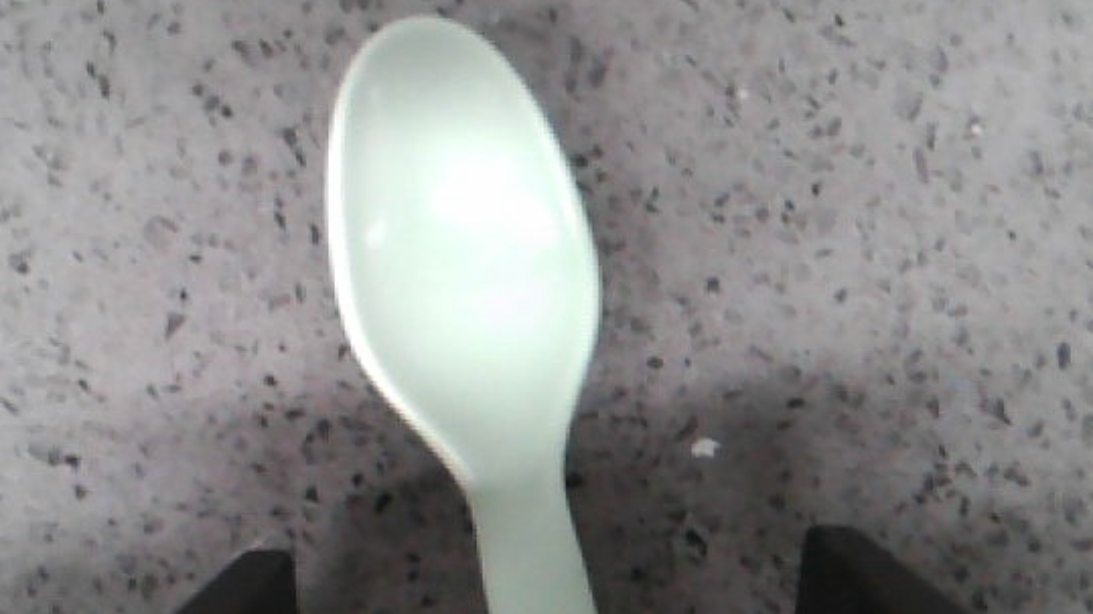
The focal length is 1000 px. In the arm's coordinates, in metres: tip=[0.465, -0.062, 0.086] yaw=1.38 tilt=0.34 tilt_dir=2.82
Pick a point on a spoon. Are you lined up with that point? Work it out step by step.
Spoon: pixel (465, 262)
Spot straight below the gripper: (537, 578)
Offset right in the image ~ -0.010 m
Offset up in the image ~ 0.041 m
Image right, in the arm's axes = (cos(yaw), sin(yaw)) = (cos(1.38), sin(1.38)) = (0.190, 0.982)
Image up, in the arm's axes = (-sin(yaw), cos(yaw)) = (-0.982, 0.190)
Move = offset right * image right + offset up * image up = -0.010 * (0.190, 0.982) + 0.041 * (-0.982, 0.190) = (-0.042, -0.002) m
New position = tip + move = (0.465, -0.062) + (-0.042, -0.002) = (0.423, -0.064) m
Distance to move = sqrt((-0.042)**2 + (-0.002)**2) = 0.042 m
Lined up (within 0.02 m)? 0.042 >= 0.02, so no
